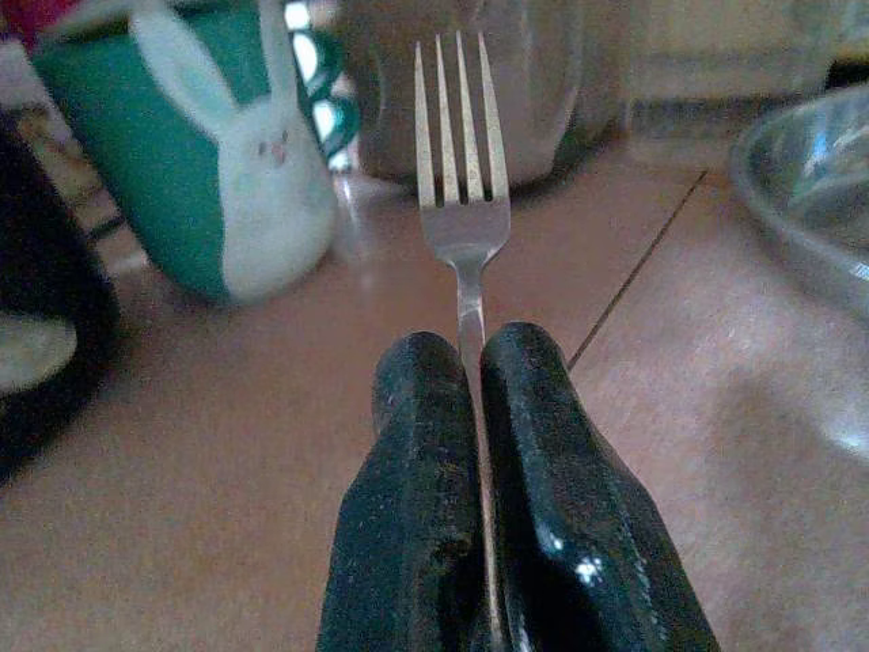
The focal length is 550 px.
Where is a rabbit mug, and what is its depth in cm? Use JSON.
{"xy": [219, 175], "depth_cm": 17.3}
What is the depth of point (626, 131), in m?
0.240
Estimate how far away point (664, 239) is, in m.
0.199
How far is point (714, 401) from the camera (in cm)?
13.9
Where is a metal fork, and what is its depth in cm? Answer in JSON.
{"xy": [467, 235], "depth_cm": 12.9}
